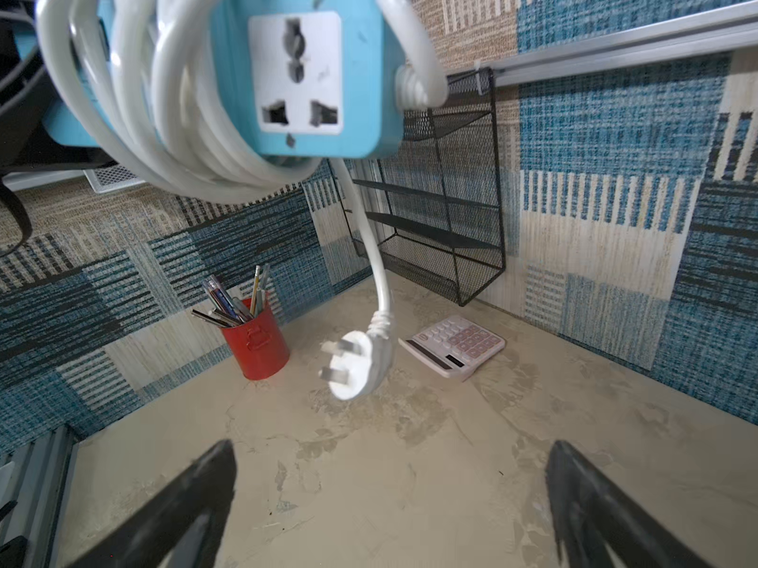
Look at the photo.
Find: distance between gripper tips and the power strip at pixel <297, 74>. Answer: approximately 0.125 meters
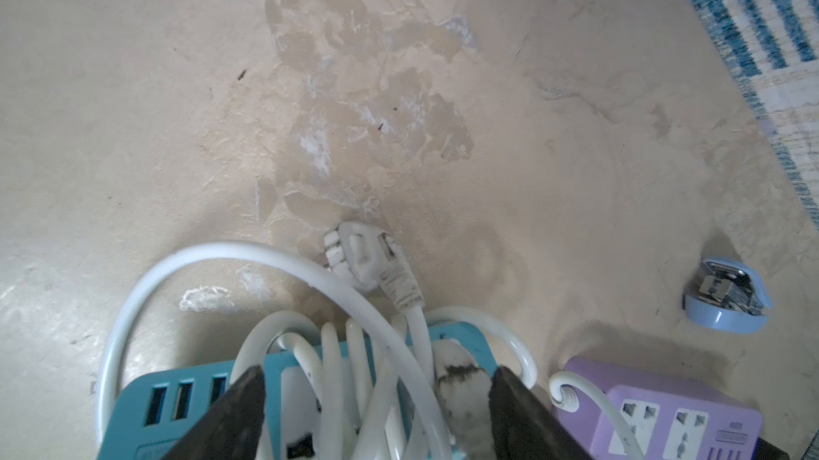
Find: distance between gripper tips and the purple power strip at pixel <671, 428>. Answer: approximately 0.241 meters
